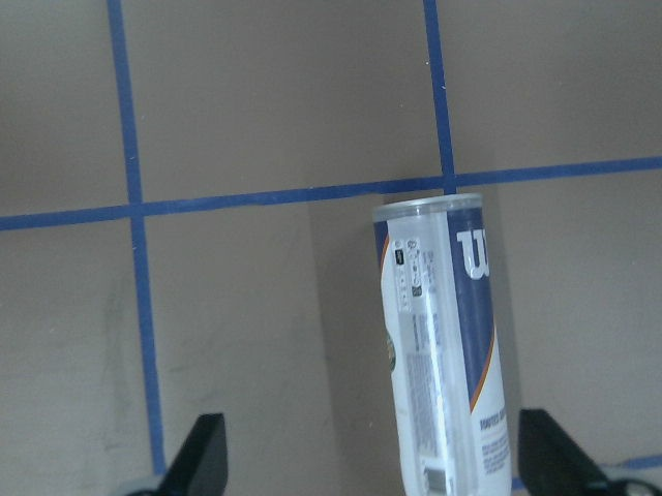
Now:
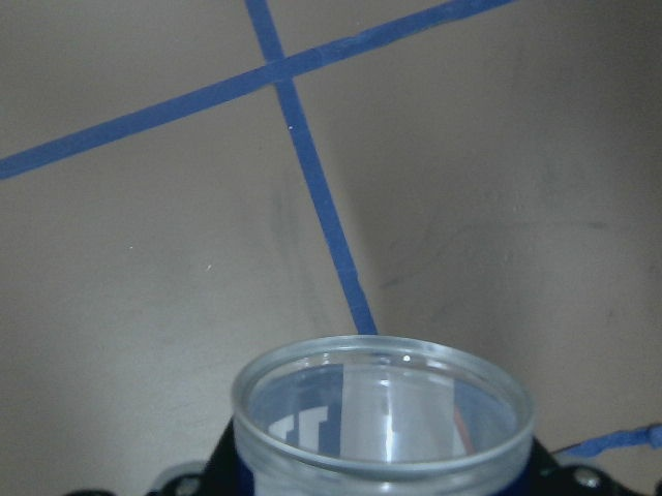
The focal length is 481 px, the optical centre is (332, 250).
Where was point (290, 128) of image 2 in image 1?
[133, 249]
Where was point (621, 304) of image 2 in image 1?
[334, 417]
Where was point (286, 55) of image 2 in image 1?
[143, 201]
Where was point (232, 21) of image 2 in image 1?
[112, 172]
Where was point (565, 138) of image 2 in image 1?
[315, 297]
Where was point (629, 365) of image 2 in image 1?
[333, 462]
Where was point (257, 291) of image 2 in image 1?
[81, 354]
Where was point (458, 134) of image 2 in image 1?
[245, 278]
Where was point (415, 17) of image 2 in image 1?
[233, 198]
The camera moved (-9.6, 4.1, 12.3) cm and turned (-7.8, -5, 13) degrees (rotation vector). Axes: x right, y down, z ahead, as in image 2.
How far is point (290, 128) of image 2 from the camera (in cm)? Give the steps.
Match in image 1: (133, 249)
Lens distortion: small
Without the rotation = (133, 249) rotated by (7.8, 5, -13) degrees = (177, 224)
Shift in x = 177 - 290 = -113 px
Pixels from centre = 177 - 332 = -155 px
Depth = (focal length * move right - pixels from centre * move ahead) / shift = (481 * (-9.6) - (-155) * 12.3) / (-113) = (-4617.6 - (-1906.5)) / (-113) = -2711.1 / (-113) = 24.0 cm
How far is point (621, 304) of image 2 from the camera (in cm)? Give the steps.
Match in image 1: (334, 417)
Lens distortion: small
Without the rotation = (334, 417) rotated by (7.8, 5, -13) degrees = (404, 339)
Shift in x = 404 - 621 = -217 px
Pixels from centre = 404 - 332 = 72 px
Depth = (focal length * move right - pixels from centre * move ahead) / shift = (481 * (-9.6) - 72 * 12.3) / (-217) = (-4617.6 - 885.6) / (-217) = -5503.2 / (-217) = 25.4 cm
